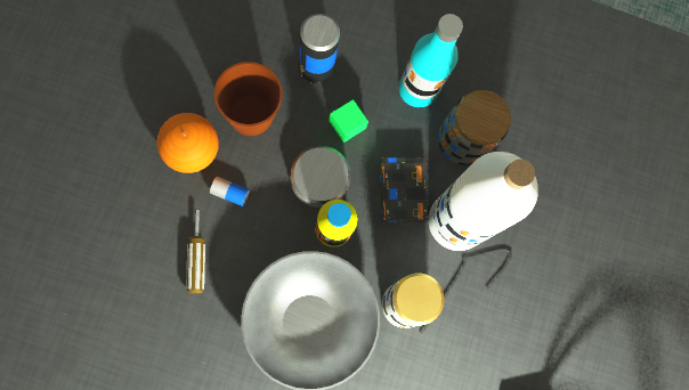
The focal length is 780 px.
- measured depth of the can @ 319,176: 110.4 centimeters.
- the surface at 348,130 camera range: 111.6 centimeters.
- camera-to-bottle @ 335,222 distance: 100.6 centimeters.
